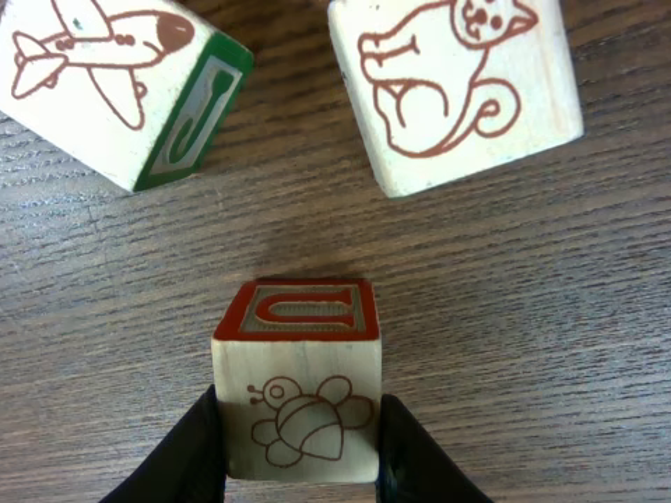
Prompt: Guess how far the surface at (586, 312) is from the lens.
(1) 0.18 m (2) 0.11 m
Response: 2

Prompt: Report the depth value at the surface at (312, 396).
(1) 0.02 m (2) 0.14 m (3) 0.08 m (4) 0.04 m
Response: 3

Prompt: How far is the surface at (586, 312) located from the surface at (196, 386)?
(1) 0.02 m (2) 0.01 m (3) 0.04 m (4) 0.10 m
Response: 4

